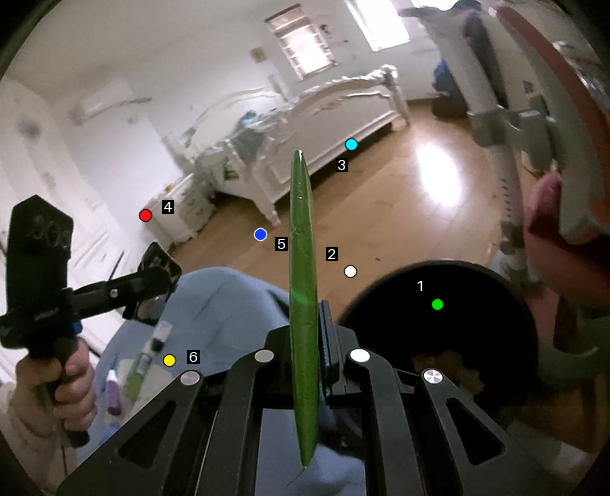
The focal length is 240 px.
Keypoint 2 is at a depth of 1.050 meters.
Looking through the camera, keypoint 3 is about 1.837 meters away.
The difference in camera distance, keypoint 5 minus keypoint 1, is 1.364 meters.
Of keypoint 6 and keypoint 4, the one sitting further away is keypoint 4.
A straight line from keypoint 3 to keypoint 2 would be 1.299 meters long.
